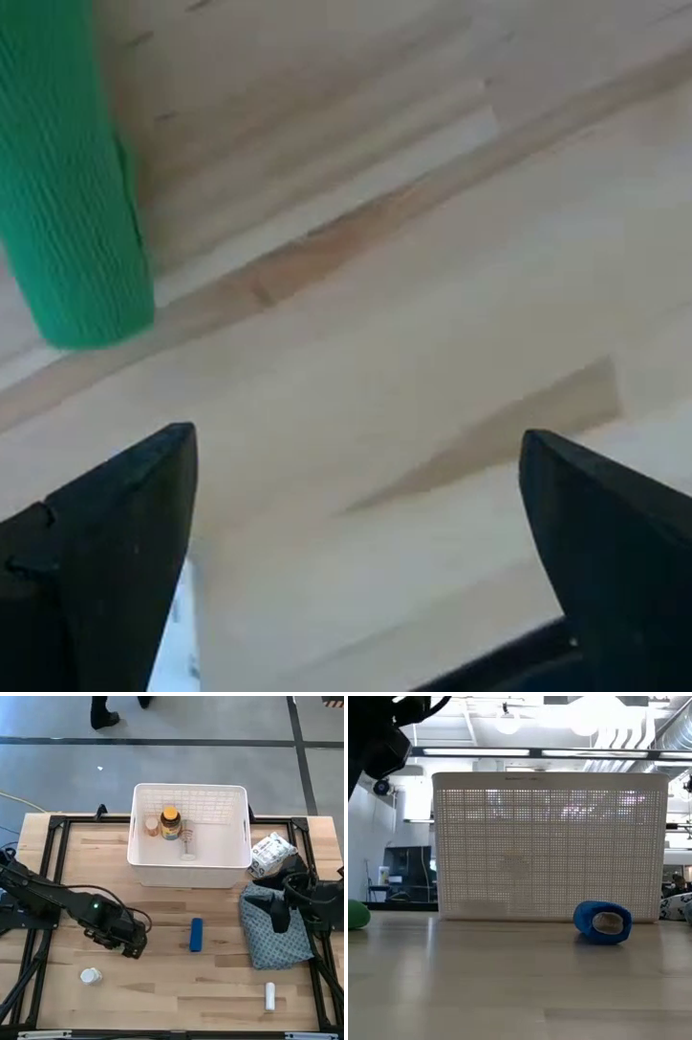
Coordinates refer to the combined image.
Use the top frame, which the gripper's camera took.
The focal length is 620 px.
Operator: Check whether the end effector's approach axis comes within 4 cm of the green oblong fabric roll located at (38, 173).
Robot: No
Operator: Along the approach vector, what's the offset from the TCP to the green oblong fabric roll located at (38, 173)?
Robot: 4.4 cm
